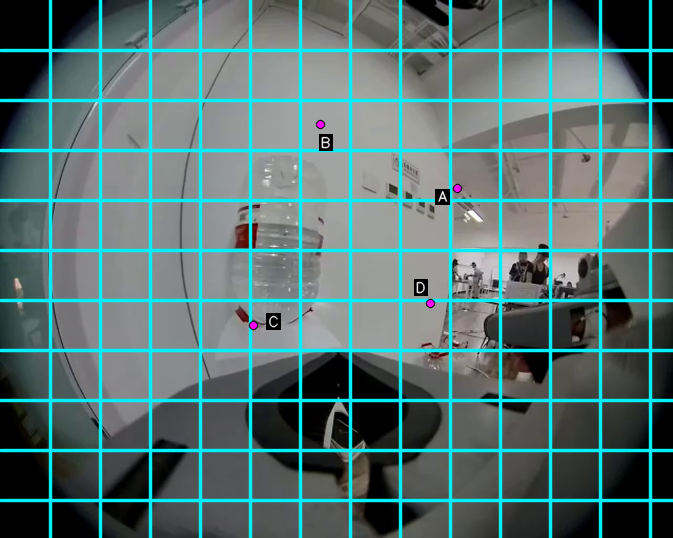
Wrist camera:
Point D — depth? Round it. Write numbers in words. one hundred eight centimetres
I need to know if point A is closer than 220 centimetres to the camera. no
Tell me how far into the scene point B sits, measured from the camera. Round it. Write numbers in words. fifty-eight centimetres
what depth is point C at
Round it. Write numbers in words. thirty-nine centimetres
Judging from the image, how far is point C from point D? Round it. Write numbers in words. one hundred sixteen centimetres
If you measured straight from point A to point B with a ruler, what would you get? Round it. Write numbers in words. four hundred sixty-five centimetres
